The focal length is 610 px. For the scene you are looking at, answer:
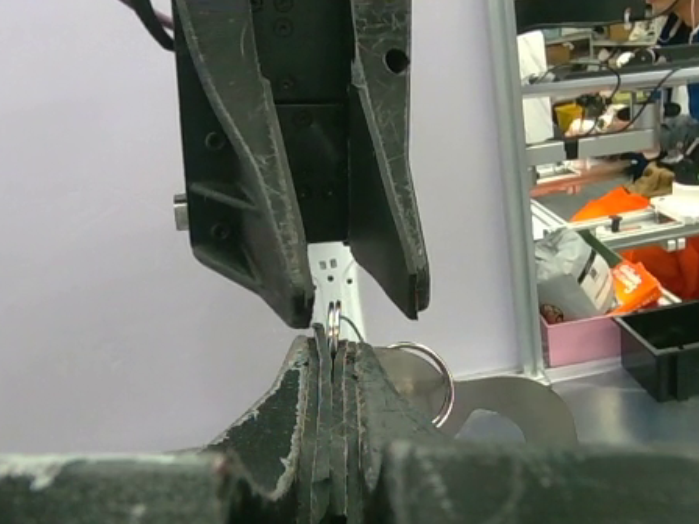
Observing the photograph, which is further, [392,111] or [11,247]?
[11,247]

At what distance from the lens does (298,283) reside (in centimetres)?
14.3

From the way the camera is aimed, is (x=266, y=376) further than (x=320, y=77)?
Yes

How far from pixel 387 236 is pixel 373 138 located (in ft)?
0.093

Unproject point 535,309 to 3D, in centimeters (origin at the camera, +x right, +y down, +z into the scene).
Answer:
(26.2, 6.7, 85.8)

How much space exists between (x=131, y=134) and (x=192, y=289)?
215mm

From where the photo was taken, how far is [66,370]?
34.05 inches

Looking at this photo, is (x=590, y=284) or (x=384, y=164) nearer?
(x=384, y=164)

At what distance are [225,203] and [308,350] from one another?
8.7 centimetres

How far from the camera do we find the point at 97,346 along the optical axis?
33.70 inches

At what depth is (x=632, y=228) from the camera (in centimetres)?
131.8

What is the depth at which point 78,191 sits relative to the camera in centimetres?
78.9

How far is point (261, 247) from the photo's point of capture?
0.168 metres

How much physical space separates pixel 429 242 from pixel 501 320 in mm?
161

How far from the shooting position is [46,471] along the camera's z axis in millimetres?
34

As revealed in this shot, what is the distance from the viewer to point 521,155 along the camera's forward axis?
30.85 inches

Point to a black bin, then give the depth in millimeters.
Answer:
(691, 348), 730 millimeters

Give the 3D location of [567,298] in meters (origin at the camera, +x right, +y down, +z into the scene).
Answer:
(0.307, 0.052, 0.861)
